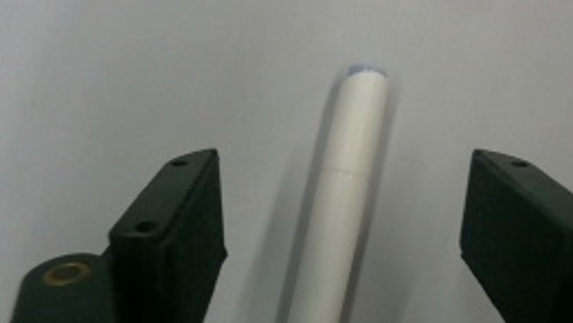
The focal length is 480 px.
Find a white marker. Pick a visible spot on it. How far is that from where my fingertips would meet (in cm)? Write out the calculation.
Where the fingertips would meet: pixel (354, 215), depth ≈ 11.2 cm
White marker: pixel (339, 205), depth ≈ 11.7 cm
Ahead = object depth - fingertip depth = 11.7 - 11.2 = 0.5 cm
Right of the fingertips ≈ -0.3 cm
Down from the fingertips ≈ -0.2 cm
Total distance = √(ahead² + right² + down²) = √(0.5² + (-0.3)² + (-0.2)²) = 0.6 cm
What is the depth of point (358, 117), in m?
0.118
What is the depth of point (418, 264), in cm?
12.7
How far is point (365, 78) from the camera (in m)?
0.118
